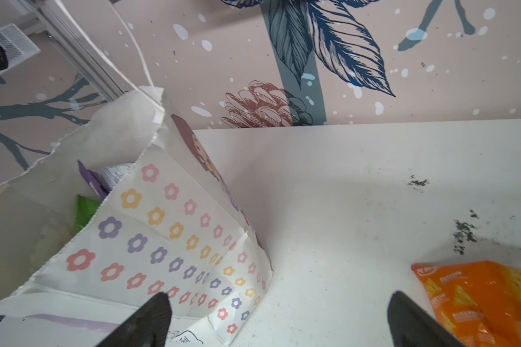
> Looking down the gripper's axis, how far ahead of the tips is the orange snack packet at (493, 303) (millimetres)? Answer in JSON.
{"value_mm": 72}
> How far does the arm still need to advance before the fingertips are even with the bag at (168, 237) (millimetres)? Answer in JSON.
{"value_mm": 84}
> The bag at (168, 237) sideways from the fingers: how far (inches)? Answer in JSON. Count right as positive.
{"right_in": -3.6}
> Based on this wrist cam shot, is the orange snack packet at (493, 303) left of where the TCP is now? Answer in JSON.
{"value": false}
